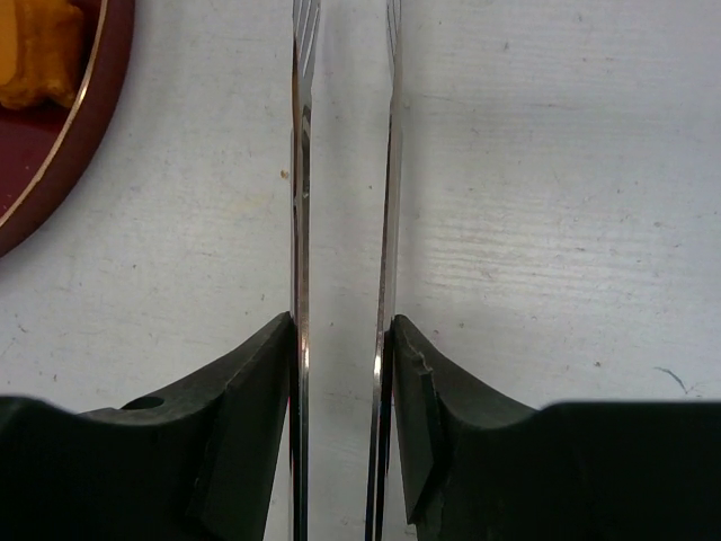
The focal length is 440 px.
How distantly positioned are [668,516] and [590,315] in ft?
0.519

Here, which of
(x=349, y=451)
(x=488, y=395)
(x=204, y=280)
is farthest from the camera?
(x=204, y=280)

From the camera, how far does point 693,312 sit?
0.538 ft

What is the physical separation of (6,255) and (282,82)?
17.5 centimetres

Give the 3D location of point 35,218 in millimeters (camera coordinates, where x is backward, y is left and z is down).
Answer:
(-220, 164, -30)

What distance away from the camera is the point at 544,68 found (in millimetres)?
181

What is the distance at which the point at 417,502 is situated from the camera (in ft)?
0.275

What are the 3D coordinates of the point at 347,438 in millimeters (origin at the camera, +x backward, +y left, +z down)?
(-189, 6, 69)

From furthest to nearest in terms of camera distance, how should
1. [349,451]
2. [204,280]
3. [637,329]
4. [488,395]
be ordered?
[204,280], [349,451], [637,329], [488,395]

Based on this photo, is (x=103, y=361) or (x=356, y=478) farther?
(x=103, y=361)

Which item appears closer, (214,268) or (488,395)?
(488,395)

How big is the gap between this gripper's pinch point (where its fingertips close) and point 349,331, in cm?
4.3

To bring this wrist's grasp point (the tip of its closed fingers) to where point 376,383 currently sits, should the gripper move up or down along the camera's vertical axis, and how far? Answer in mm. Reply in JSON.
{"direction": "down", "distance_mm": 28}

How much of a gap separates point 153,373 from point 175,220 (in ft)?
0.245

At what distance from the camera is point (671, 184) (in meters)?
0.168

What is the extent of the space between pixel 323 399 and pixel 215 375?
0.107 metres

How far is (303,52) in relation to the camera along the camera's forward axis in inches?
7.96

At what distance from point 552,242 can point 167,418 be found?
0.158 metres

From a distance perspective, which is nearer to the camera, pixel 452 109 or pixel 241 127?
pixel 452 109

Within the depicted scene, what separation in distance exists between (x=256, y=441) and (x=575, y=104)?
0.173 meters

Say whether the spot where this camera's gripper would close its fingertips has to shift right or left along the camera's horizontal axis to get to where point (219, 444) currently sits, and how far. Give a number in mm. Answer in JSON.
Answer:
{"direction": "left", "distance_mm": 17}

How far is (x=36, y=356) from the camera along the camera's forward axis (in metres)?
0.227

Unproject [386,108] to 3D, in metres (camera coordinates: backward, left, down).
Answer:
(-0.195, -0.012, -0.074)

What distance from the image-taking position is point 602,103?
176mm

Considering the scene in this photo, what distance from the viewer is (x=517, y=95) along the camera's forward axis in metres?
0.183

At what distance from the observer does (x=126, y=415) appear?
64 millimetres

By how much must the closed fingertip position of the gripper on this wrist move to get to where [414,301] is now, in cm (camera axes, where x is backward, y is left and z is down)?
(-3.8, -2.9, -0.6)
